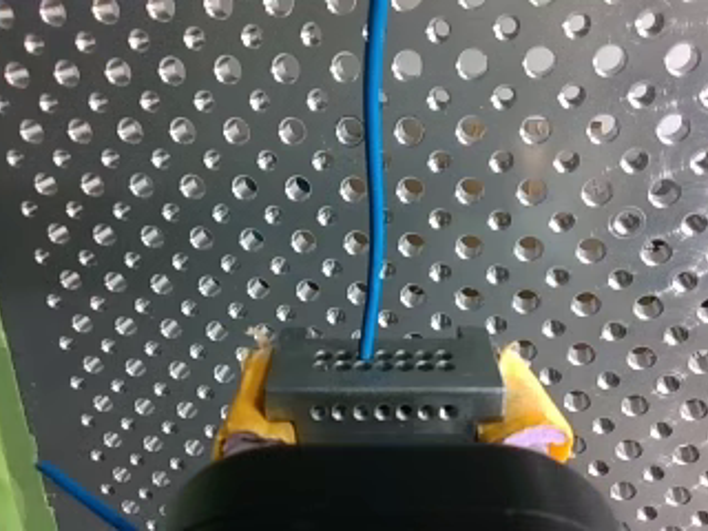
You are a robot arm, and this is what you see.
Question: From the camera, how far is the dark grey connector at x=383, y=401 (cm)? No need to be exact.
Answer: Approx. 11 cm

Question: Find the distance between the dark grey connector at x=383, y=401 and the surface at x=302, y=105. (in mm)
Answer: Approx. 138 mm

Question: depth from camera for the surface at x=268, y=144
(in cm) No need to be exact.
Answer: Approx. 23 cm

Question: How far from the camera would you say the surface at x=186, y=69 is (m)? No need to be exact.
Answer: Approx. 0.23 m

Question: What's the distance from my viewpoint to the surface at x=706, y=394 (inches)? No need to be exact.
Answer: Approx. 9 in

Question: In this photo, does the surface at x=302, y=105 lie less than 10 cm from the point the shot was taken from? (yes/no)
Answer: No

